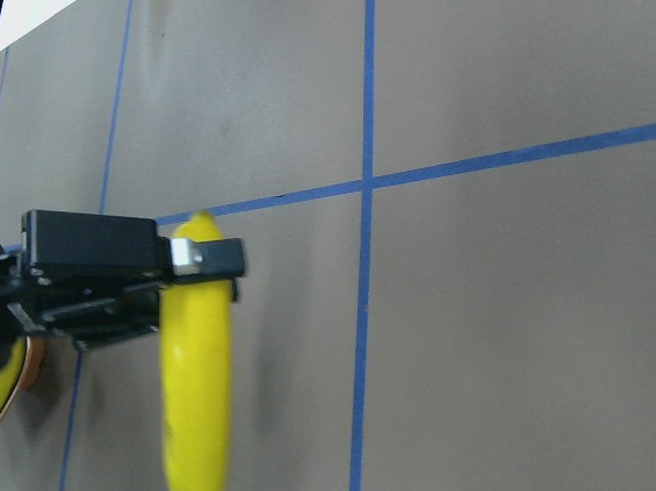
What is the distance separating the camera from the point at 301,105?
19.82 inches

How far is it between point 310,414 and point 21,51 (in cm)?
87.8

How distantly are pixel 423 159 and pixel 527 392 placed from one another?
18.4cm

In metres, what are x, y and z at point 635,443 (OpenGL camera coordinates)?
(0.171, -0.111, -0.300)

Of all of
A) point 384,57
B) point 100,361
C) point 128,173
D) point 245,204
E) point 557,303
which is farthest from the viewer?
point 128,173

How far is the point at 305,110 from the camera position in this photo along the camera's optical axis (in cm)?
49.9

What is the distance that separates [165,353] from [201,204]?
243 mm

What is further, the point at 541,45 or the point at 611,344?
the point at 541,45

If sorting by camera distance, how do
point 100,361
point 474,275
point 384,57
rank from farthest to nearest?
point 100,361
point 384,57
point 474,275

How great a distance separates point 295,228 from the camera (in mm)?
480

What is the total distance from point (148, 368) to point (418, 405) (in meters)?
0.314

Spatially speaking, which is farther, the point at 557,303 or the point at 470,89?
the point at 470,89

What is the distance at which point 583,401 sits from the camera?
0.320 meters

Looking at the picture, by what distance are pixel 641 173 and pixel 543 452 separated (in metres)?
0.178

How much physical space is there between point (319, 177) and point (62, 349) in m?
0.428

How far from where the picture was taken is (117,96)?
0.708 metres

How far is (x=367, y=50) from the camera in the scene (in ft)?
1.535

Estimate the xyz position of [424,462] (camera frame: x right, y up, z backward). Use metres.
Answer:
(0.066, -0.149, -0.370)

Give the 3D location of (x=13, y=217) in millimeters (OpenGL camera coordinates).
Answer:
(-491, 44, -829)

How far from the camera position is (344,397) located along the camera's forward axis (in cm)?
41.7

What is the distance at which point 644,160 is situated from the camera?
324 mm

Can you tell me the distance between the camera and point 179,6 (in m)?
0.660
